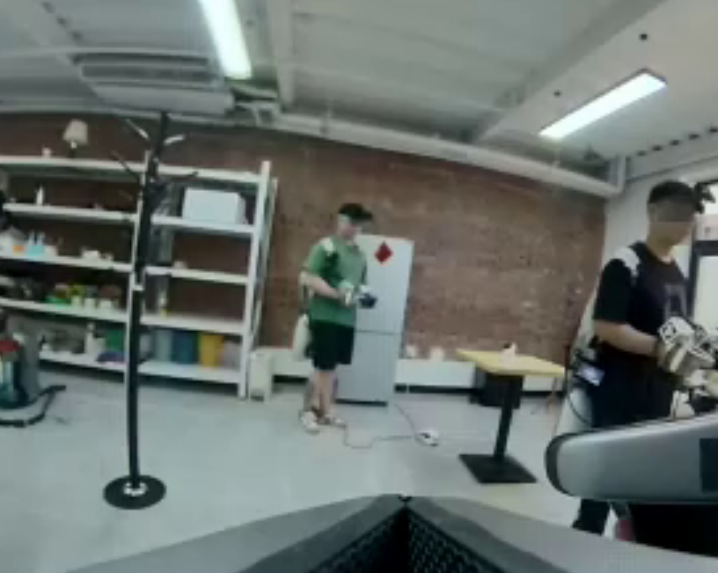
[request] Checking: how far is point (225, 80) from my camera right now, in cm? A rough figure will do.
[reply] 338 centimeters
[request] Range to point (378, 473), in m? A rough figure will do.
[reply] 2.23 meters
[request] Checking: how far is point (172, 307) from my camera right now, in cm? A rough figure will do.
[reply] 380 centimeters
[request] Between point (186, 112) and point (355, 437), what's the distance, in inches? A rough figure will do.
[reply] 134 inches
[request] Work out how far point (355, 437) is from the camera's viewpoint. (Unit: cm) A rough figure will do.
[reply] 275 centimeters
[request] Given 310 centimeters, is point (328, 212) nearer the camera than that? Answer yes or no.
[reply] no
